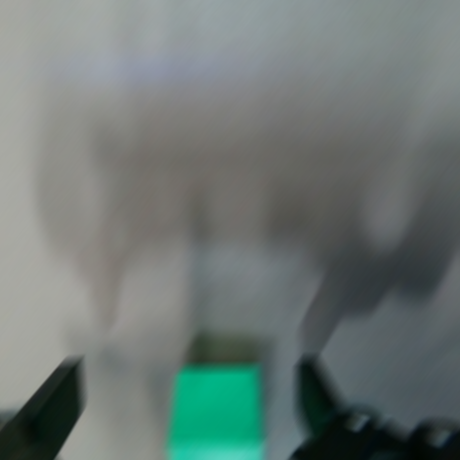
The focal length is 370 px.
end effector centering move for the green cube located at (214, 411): right: 0.011 m, then down: 0.004 m
